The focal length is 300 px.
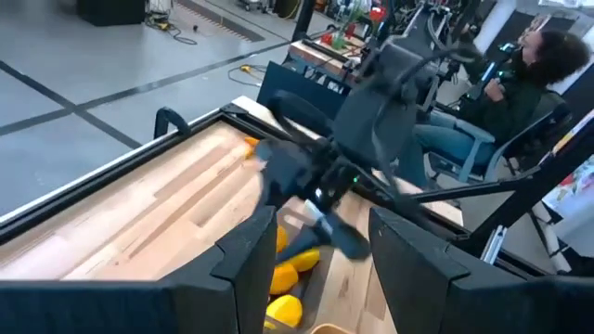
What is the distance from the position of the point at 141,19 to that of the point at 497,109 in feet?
12.081

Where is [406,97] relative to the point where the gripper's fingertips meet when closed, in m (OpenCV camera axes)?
(0.091, -0.087, 0.173)

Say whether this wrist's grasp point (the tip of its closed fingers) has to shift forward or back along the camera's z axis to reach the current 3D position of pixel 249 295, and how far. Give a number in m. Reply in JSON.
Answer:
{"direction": "back", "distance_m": 0.043}

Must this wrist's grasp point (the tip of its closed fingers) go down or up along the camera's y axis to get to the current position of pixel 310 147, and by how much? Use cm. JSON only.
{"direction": "up", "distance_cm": 4.3}

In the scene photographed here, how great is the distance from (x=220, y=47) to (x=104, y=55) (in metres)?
1.417

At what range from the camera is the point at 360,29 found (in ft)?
6.737

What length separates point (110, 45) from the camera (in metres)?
2.861

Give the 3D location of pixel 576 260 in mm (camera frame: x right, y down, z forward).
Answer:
(2278, 743, 2440)

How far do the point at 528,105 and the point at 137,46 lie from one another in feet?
11.029

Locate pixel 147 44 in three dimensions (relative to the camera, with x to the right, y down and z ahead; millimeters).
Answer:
(-1609, -1332, 3162)

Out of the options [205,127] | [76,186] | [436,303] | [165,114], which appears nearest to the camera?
[436,303]

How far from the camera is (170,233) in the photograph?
50.6 centimetres

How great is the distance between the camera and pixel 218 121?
814 millimetres

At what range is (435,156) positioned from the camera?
2122 millimetres

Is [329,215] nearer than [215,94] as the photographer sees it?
Yes

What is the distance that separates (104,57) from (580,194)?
4575mm

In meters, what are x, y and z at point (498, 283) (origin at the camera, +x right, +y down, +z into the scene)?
(0.037, 0.021, 0.055)

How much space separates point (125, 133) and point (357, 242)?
7.003 feet

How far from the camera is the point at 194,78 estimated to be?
2929 millimetres

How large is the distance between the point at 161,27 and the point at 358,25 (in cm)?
272.8

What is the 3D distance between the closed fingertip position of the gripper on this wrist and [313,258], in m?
0.432

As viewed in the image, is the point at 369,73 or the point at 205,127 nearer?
the point at 369,73

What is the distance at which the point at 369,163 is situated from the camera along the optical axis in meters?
0.294

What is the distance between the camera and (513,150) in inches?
74.22

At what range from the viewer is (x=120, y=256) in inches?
17.61

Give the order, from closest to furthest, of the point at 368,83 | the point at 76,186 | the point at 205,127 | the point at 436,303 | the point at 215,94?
the point at 436,303, the point at 368,83, the point at 76,186, the point at 205,127, the point at 215,94

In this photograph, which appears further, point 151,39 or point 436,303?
point 151,39
